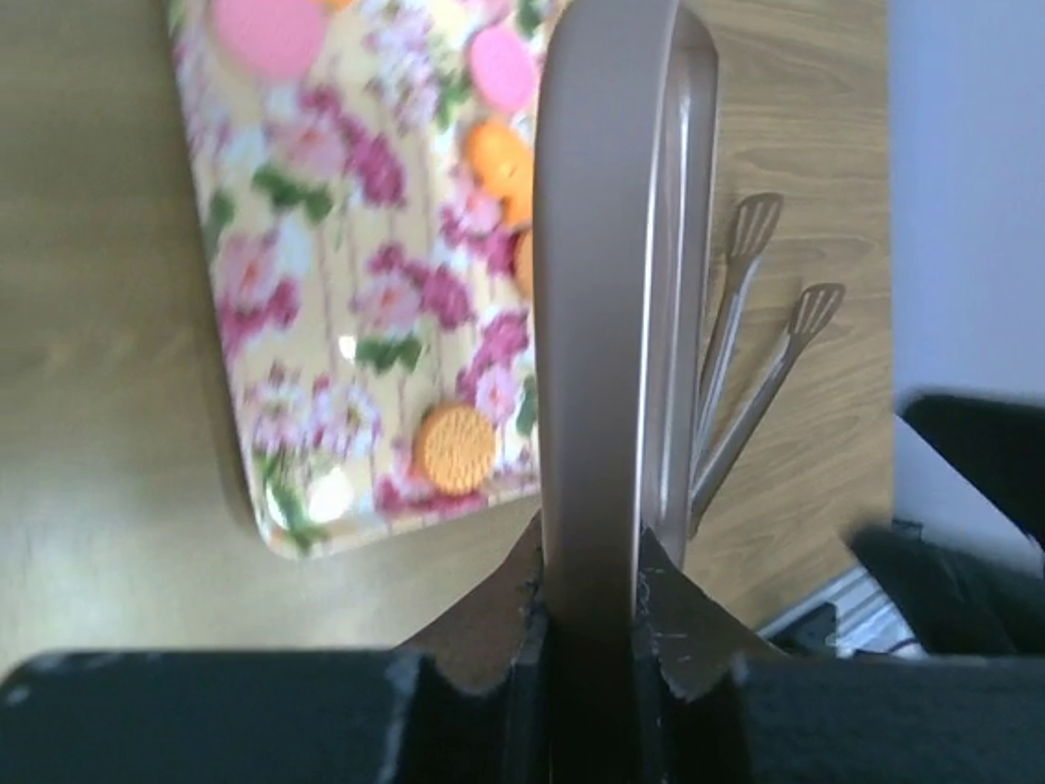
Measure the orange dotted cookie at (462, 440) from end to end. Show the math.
Physical size ≈ 4.6 cm
Endpoints: (426, 477), (485, 419)
Apparent size = √((485 − 426)² + (477 − 419)²) = 83 px
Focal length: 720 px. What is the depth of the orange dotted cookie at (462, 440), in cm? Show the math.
Distance from the camera = focal length × physical size / apparent size = 720 × 4.6 / 83 = 39.9 cm
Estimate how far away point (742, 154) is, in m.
0.565
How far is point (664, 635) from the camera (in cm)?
8.2
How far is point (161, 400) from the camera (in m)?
0.307
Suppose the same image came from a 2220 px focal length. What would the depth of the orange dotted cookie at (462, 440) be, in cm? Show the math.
Distance from the camera = focal length × physical size / apparent size = 2220 × 4.6 / 83 = 123.0 cm
